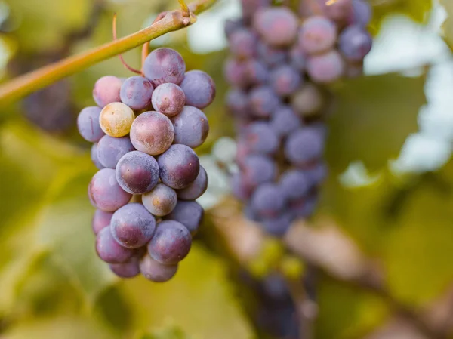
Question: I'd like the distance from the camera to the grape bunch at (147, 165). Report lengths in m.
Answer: ~0.271 m

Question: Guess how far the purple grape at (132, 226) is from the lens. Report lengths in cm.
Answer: ~27.7 cm

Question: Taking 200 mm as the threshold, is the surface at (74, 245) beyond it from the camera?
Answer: yes

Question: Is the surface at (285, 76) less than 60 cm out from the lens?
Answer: yes

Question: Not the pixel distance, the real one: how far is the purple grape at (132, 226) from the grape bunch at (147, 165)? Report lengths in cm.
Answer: ~2.3 cm

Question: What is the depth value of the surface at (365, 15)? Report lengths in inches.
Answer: ~14.2 in

